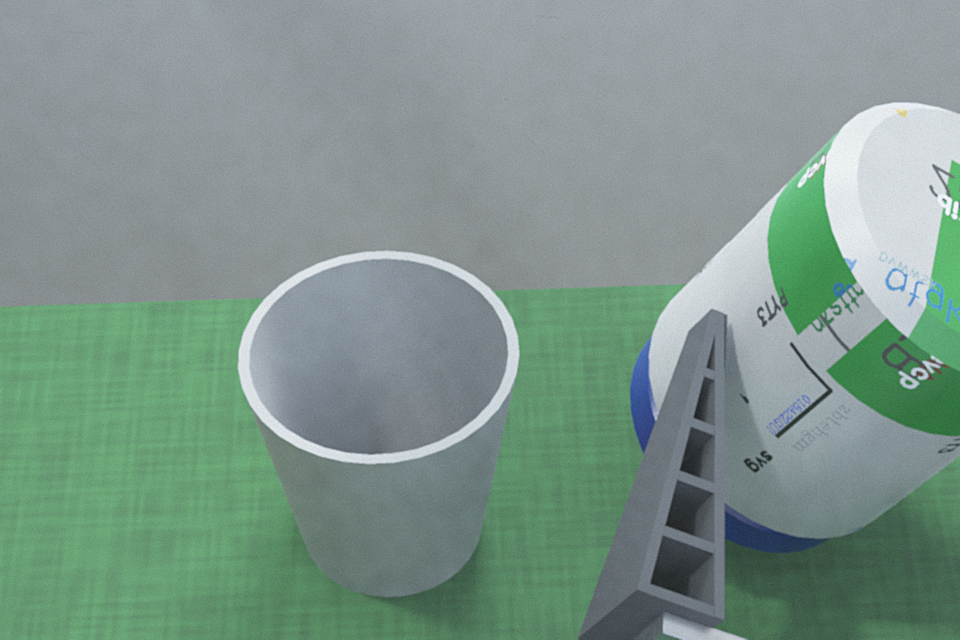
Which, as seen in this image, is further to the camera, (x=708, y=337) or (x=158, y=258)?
(x=158, y=258)

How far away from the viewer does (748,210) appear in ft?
3.525

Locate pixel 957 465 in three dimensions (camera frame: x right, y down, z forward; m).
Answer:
(0.152, 0.046, 0.688)

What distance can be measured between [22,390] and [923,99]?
49.1cm

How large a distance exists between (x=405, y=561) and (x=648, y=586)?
0.448 ft

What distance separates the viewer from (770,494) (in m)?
0.607

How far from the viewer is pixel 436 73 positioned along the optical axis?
1.001 m

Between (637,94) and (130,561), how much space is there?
0.430 meters

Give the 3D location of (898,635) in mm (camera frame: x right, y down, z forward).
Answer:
(125, 94, 646)

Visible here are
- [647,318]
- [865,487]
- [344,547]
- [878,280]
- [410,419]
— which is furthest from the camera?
[647,318]

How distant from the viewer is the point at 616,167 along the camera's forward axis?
105.0 centimetres

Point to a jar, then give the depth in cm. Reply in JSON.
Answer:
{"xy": [833, 334], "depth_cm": 56.1}

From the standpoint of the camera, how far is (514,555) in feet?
2.192

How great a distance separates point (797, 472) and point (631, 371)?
12.9 cm

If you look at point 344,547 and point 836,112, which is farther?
point 836,112

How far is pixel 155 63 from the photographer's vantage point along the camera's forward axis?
0.992m

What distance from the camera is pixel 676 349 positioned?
616 mm

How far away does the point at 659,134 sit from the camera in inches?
40.71
